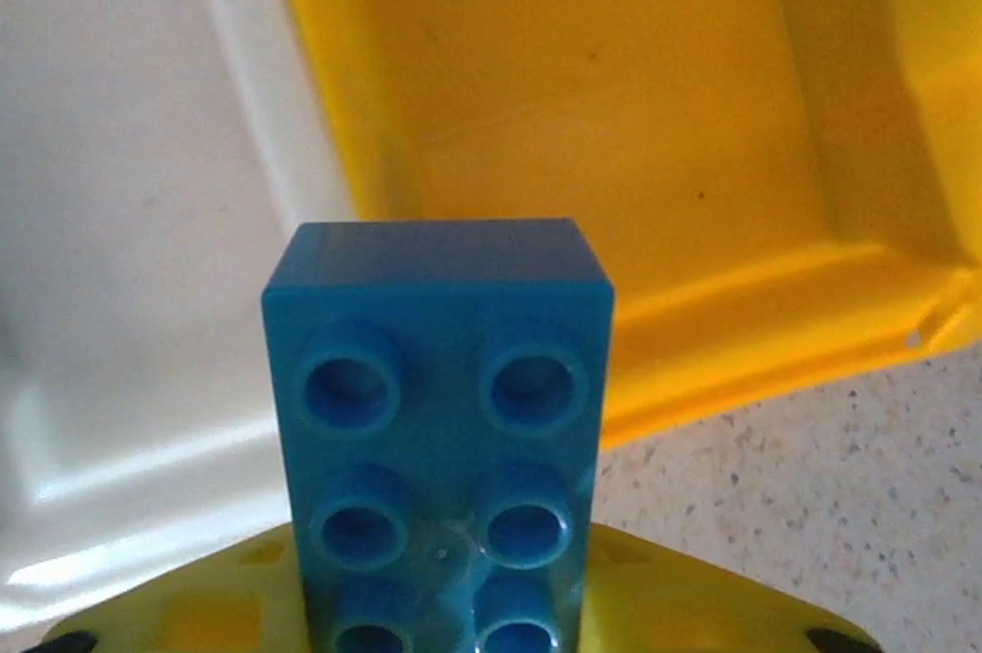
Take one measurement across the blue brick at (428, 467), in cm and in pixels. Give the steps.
True size ≈ 3.3 cm
Endpoints: (286, 467), (594, 467)
Size in pixels = 594 - 286 = 308 px
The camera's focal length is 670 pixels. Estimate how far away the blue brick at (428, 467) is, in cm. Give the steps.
Depth = focal length · true size / size in pixels = 670 · 3.3 / 308 = 7.2 cm
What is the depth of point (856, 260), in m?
0.164
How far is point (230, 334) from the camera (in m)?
0.181
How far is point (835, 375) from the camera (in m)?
0.149
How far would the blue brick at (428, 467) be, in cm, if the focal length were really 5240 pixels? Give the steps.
Depth = focal length · true size / size in pixels = 5240 · 3.3 / 308 = 56.1 cm
